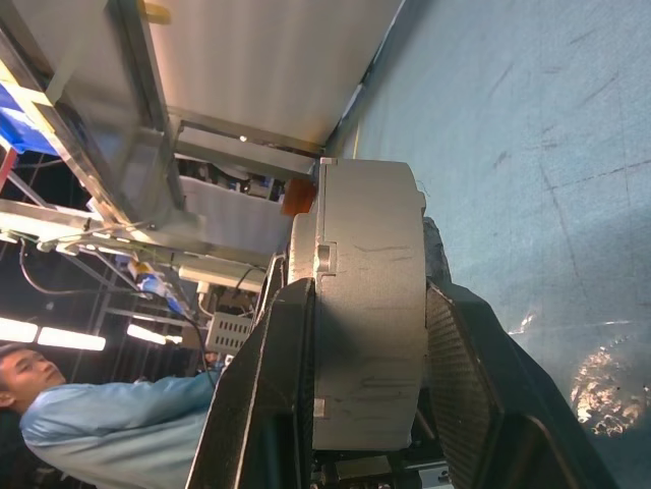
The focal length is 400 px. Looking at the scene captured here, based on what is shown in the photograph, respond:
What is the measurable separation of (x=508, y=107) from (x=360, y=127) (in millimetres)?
478

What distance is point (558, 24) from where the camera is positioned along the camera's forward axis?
0.23m

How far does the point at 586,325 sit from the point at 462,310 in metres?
0.13

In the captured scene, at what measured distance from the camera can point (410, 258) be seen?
93mm

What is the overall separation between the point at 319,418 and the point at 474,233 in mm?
207

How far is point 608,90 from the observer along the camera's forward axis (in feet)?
0.61

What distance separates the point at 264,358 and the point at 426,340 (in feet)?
0.13

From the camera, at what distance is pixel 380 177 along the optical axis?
0.357 feet

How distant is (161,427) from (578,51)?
1108 millimetres

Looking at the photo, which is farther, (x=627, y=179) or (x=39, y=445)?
(x=39, y=445)

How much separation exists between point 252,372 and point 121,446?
1114mm

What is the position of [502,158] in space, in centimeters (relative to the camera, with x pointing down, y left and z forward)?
(-5.7, -11.7, 25.6)

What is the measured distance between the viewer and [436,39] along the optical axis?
426 mm

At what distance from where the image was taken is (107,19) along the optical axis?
0.59 m

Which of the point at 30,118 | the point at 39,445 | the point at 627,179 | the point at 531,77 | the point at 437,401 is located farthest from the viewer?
the point at 39,445

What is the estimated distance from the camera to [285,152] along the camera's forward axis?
1024 millimetres

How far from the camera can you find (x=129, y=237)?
846 mm

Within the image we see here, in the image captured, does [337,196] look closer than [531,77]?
Yes

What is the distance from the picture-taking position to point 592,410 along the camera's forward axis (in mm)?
160

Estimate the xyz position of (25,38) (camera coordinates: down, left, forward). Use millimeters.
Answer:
(-196, 277, 370)

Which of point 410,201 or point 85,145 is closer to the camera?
point 410,201

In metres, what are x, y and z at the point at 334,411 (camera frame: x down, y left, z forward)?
(0.040, -0.003, 0.097)

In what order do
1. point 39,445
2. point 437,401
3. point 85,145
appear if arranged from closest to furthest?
point 437,401 → point 85,145 → point 39,445
